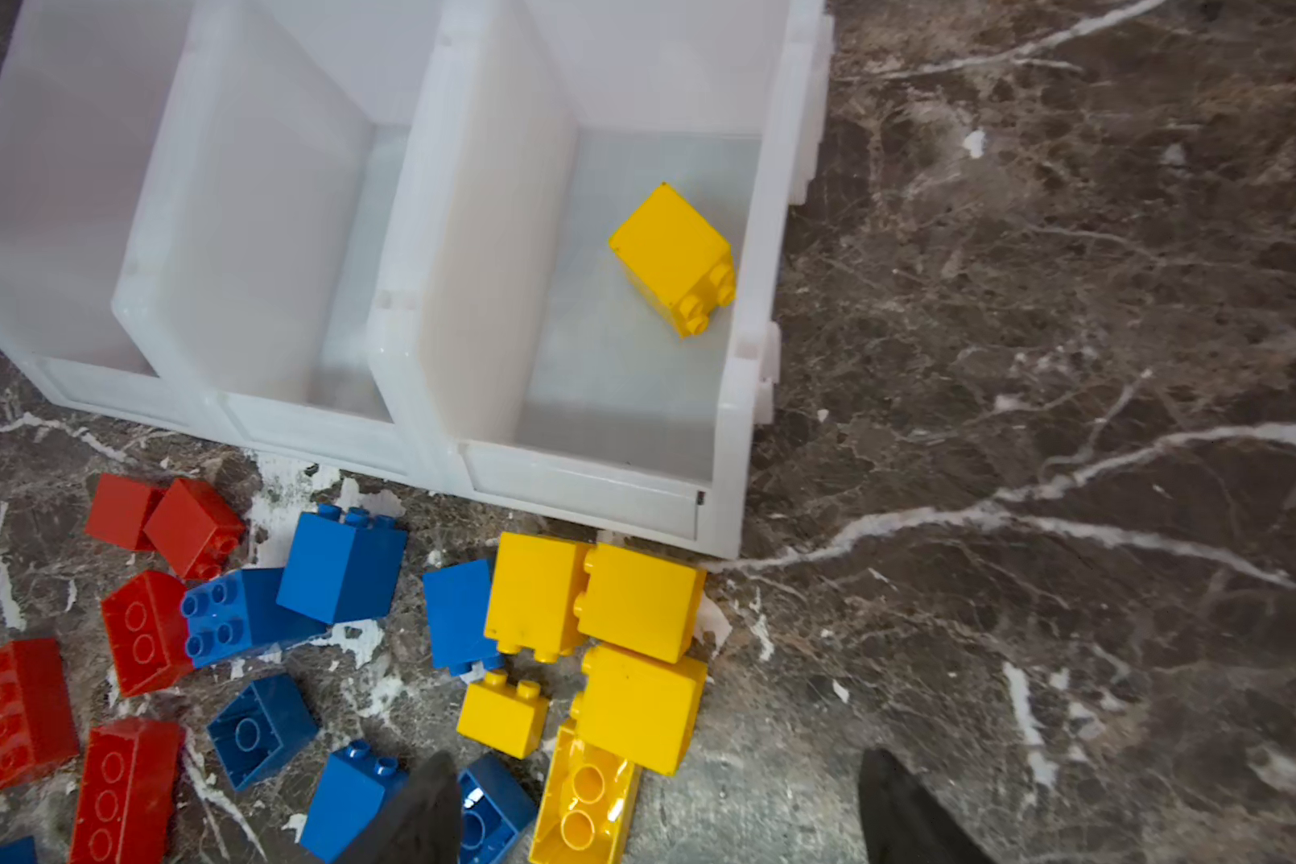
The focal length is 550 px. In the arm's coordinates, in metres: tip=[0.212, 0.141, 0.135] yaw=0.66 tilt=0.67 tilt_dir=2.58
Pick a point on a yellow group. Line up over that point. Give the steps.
Yellow group: pixel (641, 651)
Spot straight below the gripper: (732, 657)
Offset right in the picture: about -0.028 m
Offset up in the picture: about 0.006 m
Picture right, in the arm's axes = (cos(yaw), sin(yaw)) = (cos(0.66), sin(0.66)) = (0.790, 0.613)
Picture up, in the arm's axes = (-sin(yaw), cos(yaw)) = (-0.613, 0.790)
Move = offset right * picture right + offset up * picture up = -0.028 * (0.790, 0.613) + 0.006 * (-0.613, 0.790) = (-0.026, -0.012) m
Goal = tip + move = (0.212, 0.141) + (-0.026, -0.012) = (0.186, 0.129) m
Length of the move = sqrt((-0.026)^2 + (-0.012)^2) = 0.029 m
Lined up already (within 0.02 m)? 0.029 >= 0.02, so no
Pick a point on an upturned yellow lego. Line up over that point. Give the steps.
Upturned yellow lego: pixel (581, 812)
Spot straight below the gripper: (732, 657)
Offset right in the picture: about -0.054 m
Offset up in the picture: about -0.050 m
Picture right, in the arm's axes = (cos(yaw), sin(yaw)) = (cos(0.66), sin(0.66)) = (0.790, 0.613)
Picture up, in the arm's axes = (-sin(yaw), cos(yaw)) = (-0.613, 0.790)
Move = offset right * picture right + offset up * picture up = -0.054 * (0.790, 0.613) + (-0.050) * (-0.613, 0.790) = (-0.012, -0.073) m
Goal = tip + move = (0.212, 0.141) + (-0.012, -0.073) = (0.200, 0.068) m
Length of the move = sqrt((-0.012)^2 + (-0.073)^2) = 0.074 m
Lined up already (within 0.02 m)? 0.074 >= 0.02, so no
